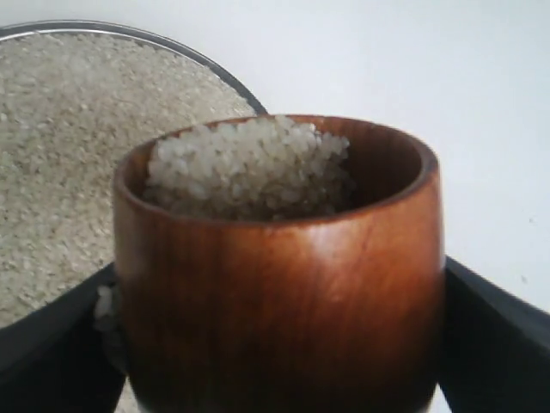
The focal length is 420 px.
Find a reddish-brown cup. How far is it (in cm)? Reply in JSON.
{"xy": [314, 314], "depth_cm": 6.9}
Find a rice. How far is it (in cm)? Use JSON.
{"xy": [262, 168], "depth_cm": 11.6}
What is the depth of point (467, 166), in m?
0.337
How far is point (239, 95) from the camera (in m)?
0.262
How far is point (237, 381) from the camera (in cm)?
7.2
